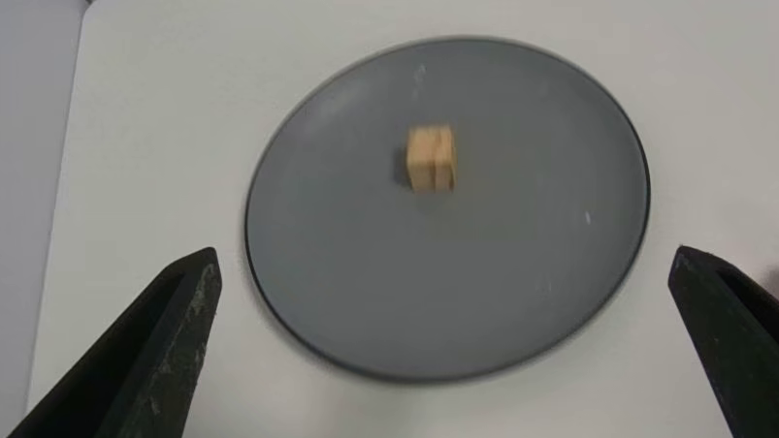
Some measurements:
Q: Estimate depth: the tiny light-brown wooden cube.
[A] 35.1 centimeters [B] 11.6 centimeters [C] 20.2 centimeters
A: A
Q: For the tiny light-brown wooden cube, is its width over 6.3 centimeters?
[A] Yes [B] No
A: B
